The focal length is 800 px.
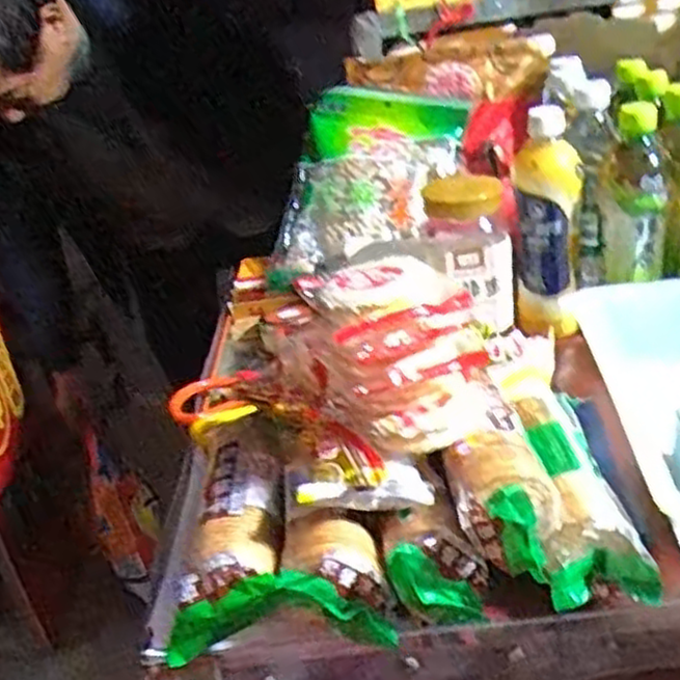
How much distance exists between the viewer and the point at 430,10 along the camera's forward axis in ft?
3.230

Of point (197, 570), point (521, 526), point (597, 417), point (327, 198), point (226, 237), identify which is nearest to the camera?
point (521, 526)

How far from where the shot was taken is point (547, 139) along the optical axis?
746 mm

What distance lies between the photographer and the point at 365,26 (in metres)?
0.956

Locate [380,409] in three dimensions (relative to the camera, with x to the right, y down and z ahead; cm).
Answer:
(2.6, 4.4, 51.4)

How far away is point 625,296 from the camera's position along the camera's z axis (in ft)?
2.520

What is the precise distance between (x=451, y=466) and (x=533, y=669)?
0.139 meters

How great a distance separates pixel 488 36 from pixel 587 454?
0.658 m

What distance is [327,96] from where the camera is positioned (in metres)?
0.997

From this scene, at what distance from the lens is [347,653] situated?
19.72 inches

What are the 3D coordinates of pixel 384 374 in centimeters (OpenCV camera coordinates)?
(2.8, 2.1, 49.7)

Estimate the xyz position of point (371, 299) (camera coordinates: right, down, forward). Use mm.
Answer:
(19, -25, 494)

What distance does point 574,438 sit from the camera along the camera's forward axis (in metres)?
0.556

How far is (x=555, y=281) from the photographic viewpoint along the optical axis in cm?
78.5

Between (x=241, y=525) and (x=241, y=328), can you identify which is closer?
(x=241, y=525)

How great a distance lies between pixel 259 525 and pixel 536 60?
0.661 m

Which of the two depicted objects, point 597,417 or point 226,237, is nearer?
point 597,417

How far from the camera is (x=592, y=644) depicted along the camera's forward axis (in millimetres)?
496

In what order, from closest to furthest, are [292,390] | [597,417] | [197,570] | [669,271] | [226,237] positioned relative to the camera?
[197,570] → [292,390] → [597,417] → [669,271] → [226,237]

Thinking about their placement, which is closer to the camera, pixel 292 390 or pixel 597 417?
pixel 292 390

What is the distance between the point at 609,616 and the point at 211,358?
0.552 metres

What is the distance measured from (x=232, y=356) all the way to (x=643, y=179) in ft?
1.526

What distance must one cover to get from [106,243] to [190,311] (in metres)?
0.244
